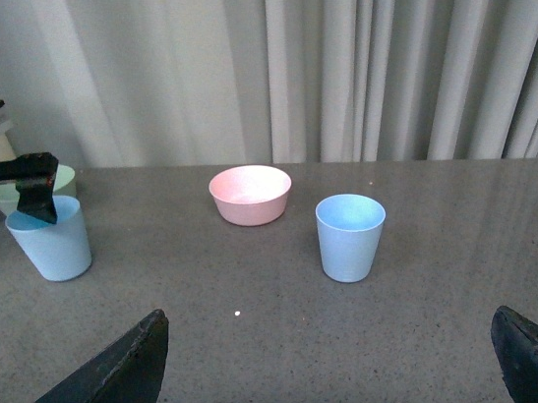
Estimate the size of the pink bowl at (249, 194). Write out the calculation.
Actual size ~ 11.2 cm
Opposite edges: (211, 195), (287, 195)
Apparent size = 287 - 211 = 76 px
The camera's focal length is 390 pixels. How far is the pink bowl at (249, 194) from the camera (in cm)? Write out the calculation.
Depth = focal length * actual size / apparent size = 390 * 11.2 / 76 = 57.5 cm
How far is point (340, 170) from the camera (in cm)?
72.1
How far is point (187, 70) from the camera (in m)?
0.656
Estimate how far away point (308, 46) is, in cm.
63.7
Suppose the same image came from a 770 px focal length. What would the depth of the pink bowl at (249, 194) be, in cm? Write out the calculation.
Depth = focal length * actual size / apparent size = 770 * 11.2 / 76 = 113.5 cm
